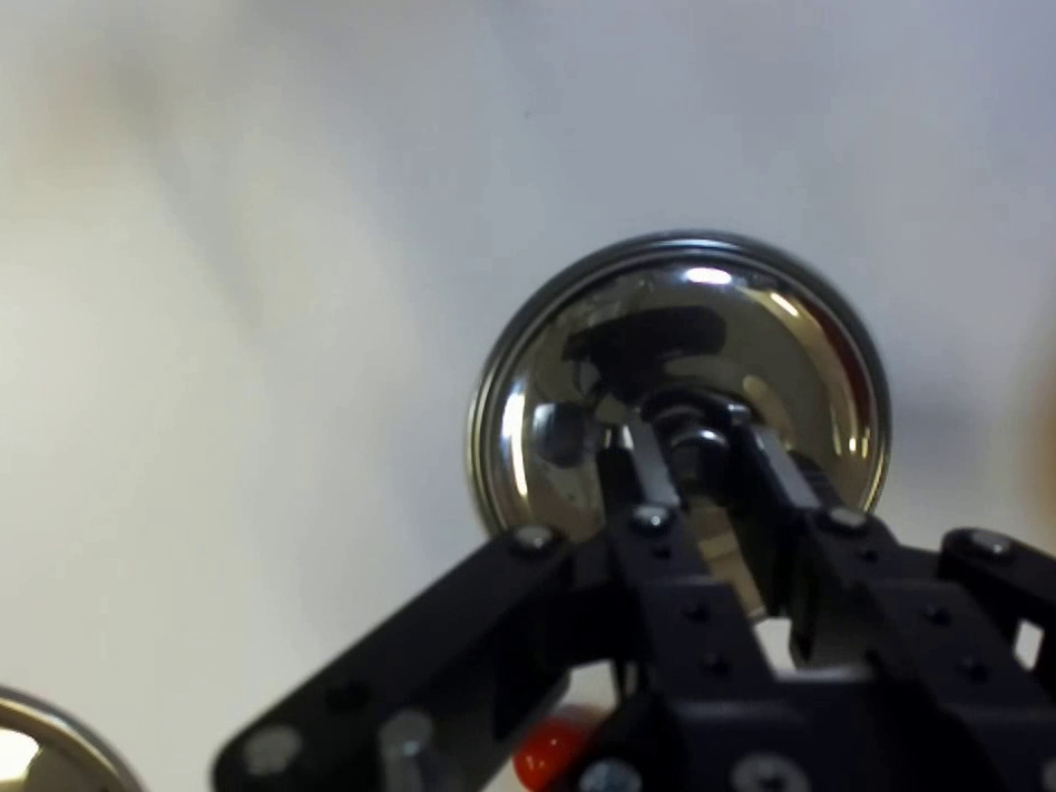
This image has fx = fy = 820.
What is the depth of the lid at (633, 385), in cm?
17.4
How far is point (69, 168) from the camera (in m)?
0.165
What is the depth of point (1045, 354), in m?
0.179
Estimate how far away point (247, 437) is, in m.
0.178
